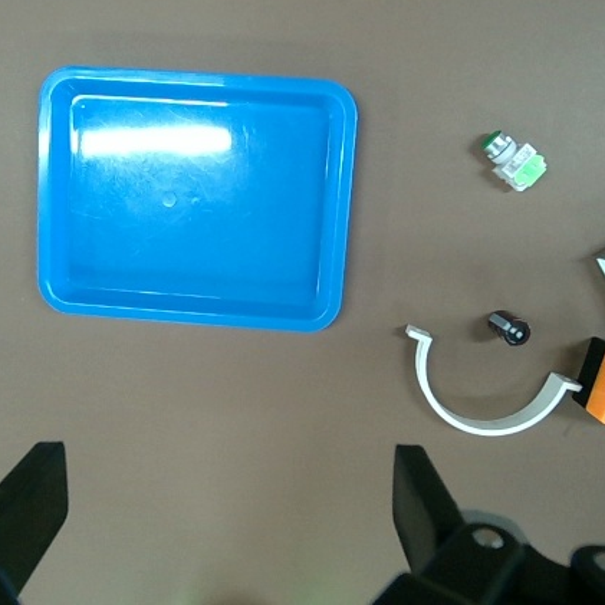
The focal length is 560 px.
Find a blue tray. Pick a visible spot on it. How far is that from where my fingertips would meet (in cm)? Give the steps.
Where the fingertips would meet: at (229, 476), depth ≈ 16.4 cm
Blue tray: at (194, 188), depth ≈ 61.4 cm
Ahead = object depth - fingertip depth = 61.4 - 16.4 = 45.0 cm
Right of the fingertips ≈ -6.7 cm
Down from the fingertips ≈ -14.7 cm
Distance = √(ahead² + right² + down²) = √(45.0² + (-6.7)² + (-14.7)²) = 47.8 cm
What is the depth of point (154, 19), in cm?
59.1
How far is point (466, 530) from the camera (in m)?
0.108
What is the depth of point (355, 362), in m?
0.635
